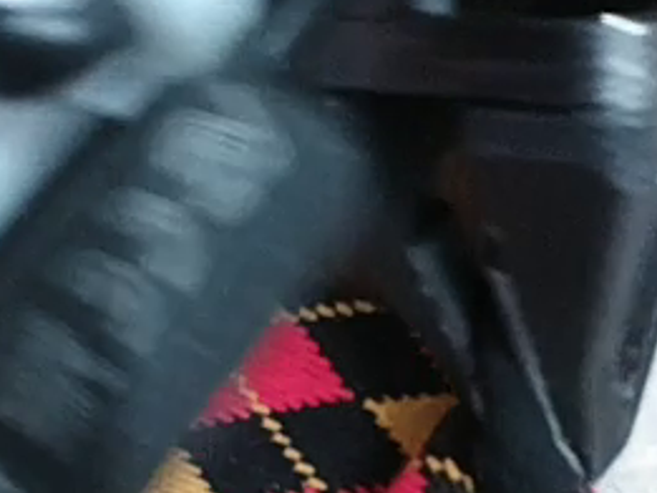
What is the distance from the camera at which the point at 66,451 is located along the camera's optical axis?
0.05m

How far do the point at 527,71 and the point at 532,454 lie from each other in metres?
0.07

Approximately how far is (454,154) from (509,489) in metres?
0.06

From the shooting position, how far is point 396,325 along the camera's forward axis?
16.0cm

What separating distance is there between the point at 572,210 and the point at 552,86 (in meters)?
0.01

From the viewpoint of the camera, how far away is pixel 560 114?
3.29 inches

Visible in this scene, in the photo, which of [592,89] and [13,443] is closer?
[13,443]

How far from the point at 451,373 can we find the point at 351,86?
53 millimetres

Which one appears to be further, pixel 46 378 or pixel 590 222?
pixel 590 222

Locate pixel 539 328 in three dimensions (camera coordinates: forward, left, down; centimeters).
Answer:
(10.8, -2.8, 1.1)

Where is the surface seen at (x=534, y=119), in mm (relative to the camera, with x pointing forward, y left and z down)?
(86, -21, -13)

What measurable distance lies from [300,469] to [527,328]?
0.06 meters

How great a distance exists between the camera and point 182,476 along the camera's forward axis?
152mm

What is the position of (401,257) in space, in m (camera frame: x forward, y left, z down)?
(0.116, -0.010, 0.002)

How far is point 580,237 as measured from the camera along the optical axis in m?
0.09

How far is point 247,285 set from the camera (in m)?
0.06

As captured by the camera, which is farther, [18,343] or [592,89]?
[592,89]

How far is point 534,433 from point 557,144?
0.06m

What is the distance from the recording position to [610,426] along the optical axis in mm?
126

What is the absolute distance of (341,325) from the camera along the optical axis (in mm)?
160

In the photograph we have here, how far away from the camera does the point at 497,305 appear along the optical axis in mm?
113
